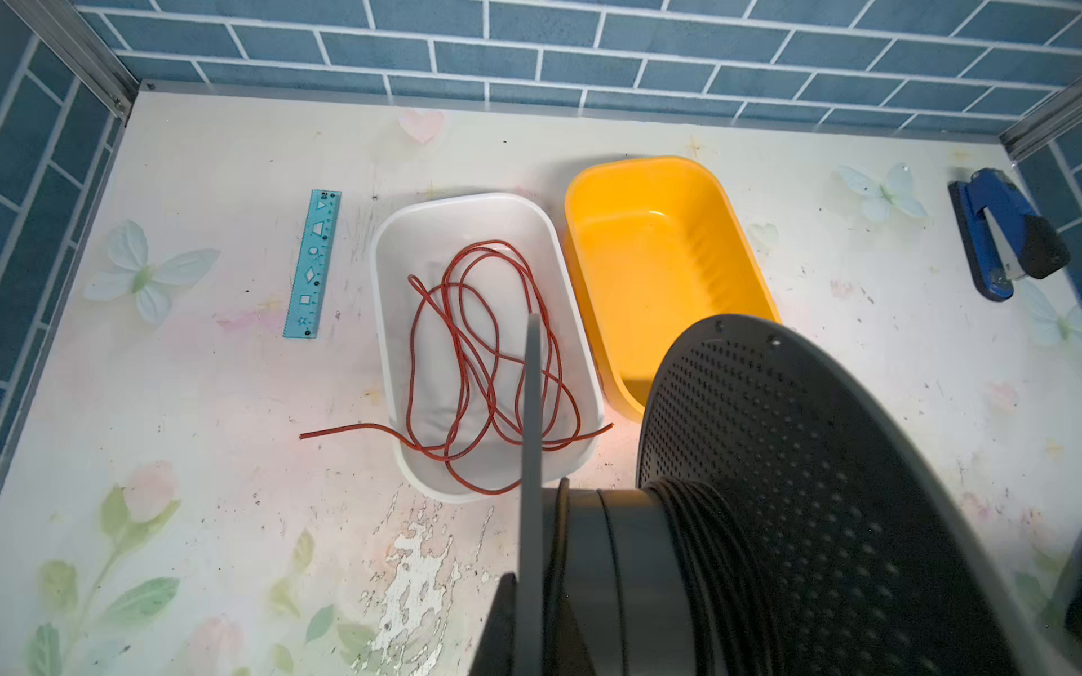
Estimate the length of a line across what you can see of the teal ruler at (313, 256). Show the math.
Actual span ≈ 15.9 cm
Edges: (299, 338), (325, 190)
Span in pixels = √((325 − 299)² + (338 − 190)²) = 150 px
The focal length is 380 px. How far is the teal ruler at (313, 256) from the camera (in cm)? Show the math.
Distance = focal length × actual span / span in pixels = 380 × 15.9 / 150 = 40.3 cm
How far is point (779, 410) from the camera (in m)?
0.094
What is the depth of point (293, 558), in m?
0.313
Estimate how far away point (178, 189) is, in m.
0.401
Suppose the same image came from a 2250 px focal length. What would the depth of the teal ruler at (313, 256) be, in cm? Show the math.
Distance = focal length × actual span / span in pixels = 2250 × 15.9 / 150 = 238.5 cm
